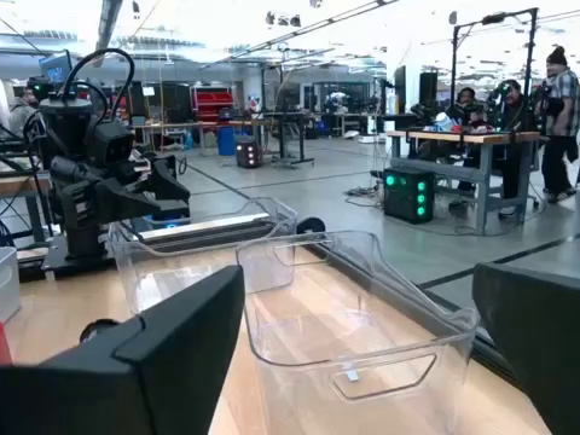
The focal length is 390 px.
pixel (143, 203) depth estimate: 2 feet
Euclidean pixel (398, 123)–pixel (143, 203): 11 feet
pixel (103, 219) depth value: 2 feet
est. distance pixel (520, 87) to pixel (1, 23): 18 feet
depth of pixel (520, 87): 11 feet
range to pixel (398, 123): 11 feet
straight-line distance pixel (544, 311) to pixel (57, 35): 19 feet
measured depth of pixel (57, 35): 16 feet
